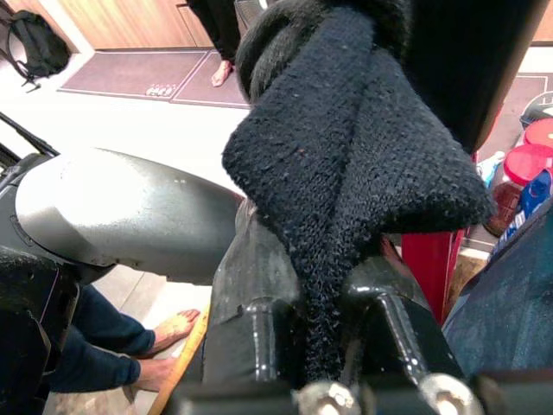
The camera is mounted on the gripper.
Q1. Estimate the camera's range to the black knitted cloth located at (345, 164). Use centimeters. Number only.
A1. 6

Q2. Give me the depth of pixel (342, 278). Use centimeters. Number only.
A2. 6

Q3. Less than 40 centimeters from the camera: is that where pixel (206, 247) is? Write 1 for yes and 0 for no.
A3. 1

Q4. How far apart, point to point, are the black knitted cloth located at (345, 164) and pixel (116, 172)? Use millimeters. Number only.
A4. 216

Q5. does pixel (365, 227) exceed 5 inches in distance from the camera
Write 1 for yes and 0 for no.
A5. 0

